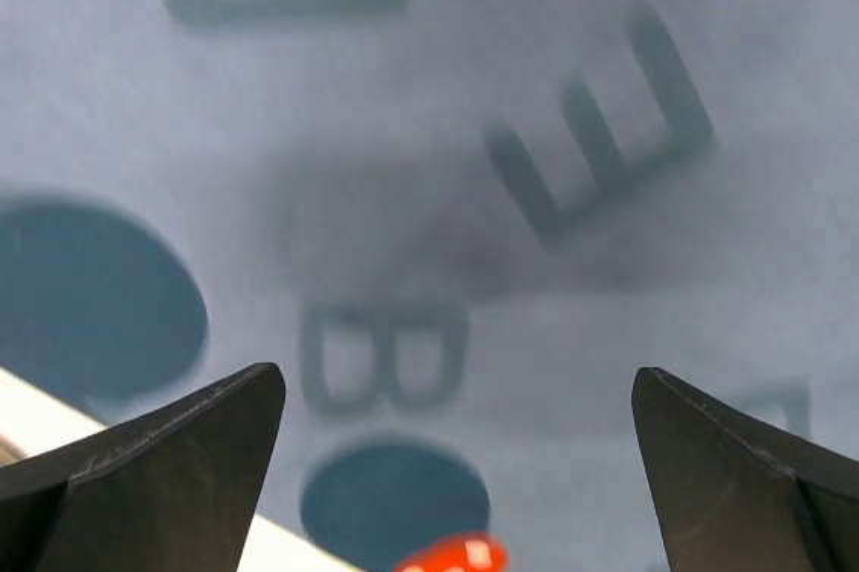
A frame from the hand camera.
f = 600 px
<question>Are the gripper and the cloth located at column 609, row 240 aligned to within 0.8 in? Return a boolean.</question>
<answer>False</answer>
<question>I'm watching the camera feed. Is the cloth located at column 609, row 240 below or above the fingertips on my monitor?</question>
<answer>Above</answer>
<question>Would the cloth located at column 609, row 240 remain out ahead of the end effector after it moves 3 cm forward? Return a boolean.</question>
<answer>True</answer>
